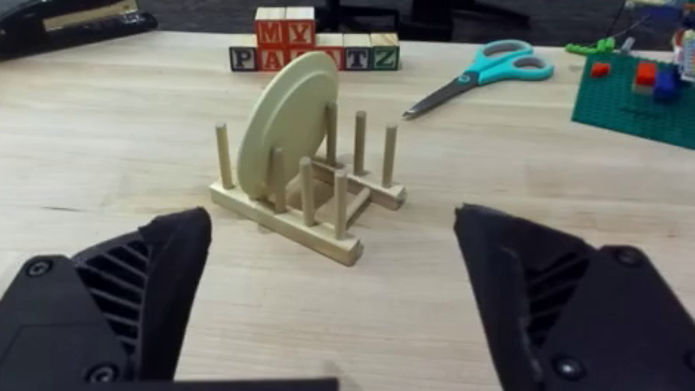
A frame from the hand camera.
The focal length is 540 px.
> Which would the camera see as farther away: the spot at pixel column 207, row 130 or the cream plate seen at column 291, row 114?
The spot at pixel column 207, row 130.
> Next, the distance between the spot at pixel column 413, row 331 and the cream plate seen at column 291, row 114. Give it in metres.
0.158 m.
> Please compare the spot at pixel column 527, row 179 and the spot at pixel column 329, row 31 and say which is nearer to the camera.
The spot at pixel column 527, row 179.
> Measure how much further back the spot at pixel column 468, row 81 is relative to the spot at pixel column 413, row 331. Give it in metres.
0.214 m.
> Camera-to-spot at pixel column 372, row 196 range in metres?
0.420 m.
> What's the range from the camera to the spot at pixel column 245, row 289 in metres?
0.355 m.
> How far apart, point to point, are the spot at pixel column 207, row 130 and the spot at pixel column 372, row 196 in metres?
0.174 m.
